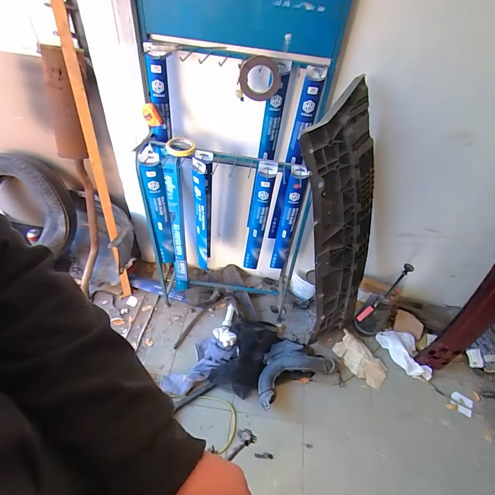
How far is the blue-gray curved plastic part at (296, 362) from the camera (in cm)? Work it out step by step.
Edges: (259, 402), (335, 361)
Actual size ≈ 38.8 cm
Apparent size = √((335 - 259)² + (402 - 361)²) = 86 px
Focal length ≈ 310 px
Distance from the camera = focal length · actual size / apparent size = 310 · 38.8 / 86 = 139.9 cm
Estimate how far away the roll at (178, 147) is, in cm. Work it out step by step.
Edges: (165, 147), (195, 147)
Actual size ≈ 10.3 cm
Apparent size = 195 - 165 = 30 px
Distance from the camera = focal length · actual size / apparent size = 310 · 10.3 / 30 = 106.4 cm
